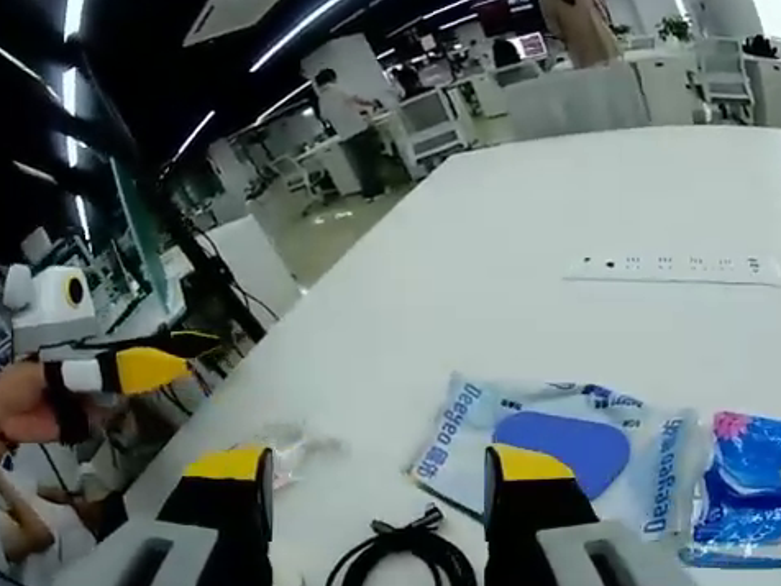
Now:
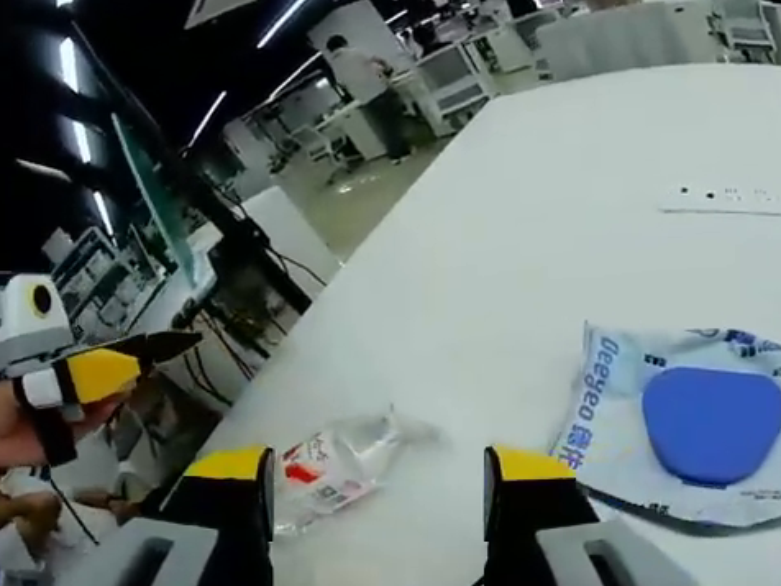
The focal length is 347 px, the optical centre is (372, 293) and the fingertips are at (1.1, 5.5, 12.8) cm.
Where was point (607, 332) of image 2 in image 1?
[471, 380]
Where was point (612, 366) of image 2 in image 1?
[471, 406]
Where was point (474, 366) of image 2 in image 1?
[374, 397]
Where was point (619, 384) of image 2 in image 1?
[476, 420]
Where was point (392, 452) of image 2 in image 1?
[303, 455]
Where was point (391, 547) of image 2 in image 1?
[298, 525]
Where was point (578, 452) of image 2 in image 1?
[435, 466]
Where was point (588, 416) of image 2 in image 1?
[445, 441]
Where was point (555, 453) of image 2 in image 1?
[416, 466]
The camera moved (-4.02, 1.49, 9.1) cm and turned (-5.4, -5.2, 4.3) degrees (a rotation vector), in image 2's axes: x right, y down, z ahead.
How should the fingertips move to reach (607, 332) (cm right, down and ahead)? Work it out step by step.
In image 1: (471, 380)
Lens distortion: too large to triangulate
Estimated depth ≈ 19.3 cm
Right of the camera ≈ 15.9 cm
Down from the camera ≈ 2.6 cm
Offset = (right, down, depth) - fingertips = (15.9, 2.6, 19.3) - (1.1, 5.5, 12.8) = (14.8, -2.9, 6.5) cm
If I closed now, would that point be between the fingertips? no
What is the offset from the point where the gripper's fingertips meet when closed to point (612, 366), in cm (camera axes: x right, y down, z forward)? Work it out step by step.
In image 1: (471, 406)
Lens distortion: too large to triangulate
Estimated depth ≈ 18.0 cm
Right of the camera ≈ 15.5 cm
Down from the camera ≈ 4.7 cm
Offset = (right, down, depth) - fingertips = (15.5, 4.7, 18.0) - (1.1, 5.5, 12.8) = (14.4, -0.8, 5.2) cm
If I closed now, would that point be between the fingertips? no
